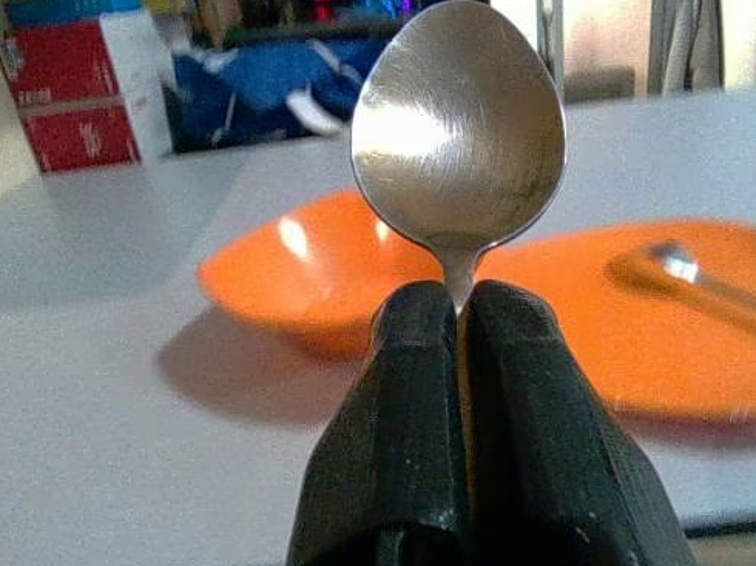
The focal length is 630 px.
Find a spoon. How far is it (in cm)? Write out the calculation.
Position in the image: (457, 139)
Edge pixels: (377, 213), (545, 65)
Size in pixels = √((545 − 377)² + (213 − 65)²) = 224 px
Real size ≈ 4.7 cm
Depth = focal length × real size / size in pixels = 630 × 4.7 / 224 = 13.2 cm
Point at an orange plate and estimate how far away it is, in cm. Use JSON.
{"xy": [715, 309], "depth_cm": 38.5}
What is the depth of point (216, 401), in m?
0.358
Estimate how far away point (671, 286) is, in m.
0.409
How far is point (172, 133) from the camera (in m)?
0.981
